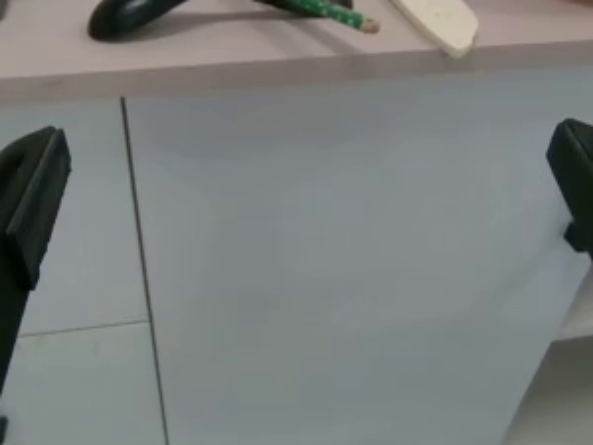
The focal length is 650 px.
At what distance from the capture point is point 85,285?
0.48m

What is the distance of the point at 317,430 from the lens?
2.238 feet

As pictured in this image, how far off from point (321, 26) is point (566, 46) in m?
0.15

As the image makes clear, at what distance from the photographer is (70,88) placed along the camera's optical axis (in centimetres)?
35.4

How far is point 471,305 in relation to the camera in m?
0.59

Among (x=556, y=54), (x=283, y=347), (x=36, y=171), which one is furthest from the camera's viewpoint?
(x=283, y=347)

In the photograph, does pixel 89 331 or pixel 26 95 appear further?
pixel 89 331

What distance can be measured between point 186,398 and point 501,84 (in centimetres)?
38.3

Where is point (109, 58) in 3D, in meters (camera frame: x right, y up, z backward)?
(-0.107, 0.093, -0.362)

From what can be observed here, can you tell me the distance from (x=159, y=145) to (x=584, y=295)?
539mm

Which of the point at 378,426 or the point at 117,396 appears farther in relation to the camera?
the point at 378,426

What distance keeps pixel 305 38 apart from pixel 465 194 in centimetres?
17.9

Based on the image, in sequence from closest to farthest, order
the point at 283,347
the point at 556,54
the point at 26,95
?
the point at 26,95
the point at 556,54
the point at 283,347

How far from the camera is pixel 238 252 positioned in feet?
1.58

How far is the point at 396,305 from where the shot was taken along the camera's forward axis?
1.851 ft

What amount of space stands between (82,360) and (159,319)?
0.260ft

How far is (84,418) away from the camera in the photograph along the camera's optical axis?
23.20 inches

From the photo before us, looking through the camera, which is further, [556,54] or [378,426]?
[378,426]

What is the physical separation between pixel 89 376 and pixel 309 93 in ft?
1.04

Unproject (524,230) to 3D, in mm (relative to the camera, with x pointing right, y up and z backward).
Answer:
(180, -6, -531)

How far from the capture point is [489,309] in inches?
23.40

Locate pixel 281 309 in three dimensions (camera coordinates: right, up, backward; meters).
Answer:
(-0.014, -0.070, -0.536)

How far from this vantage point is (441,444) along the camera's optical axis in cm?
75.9
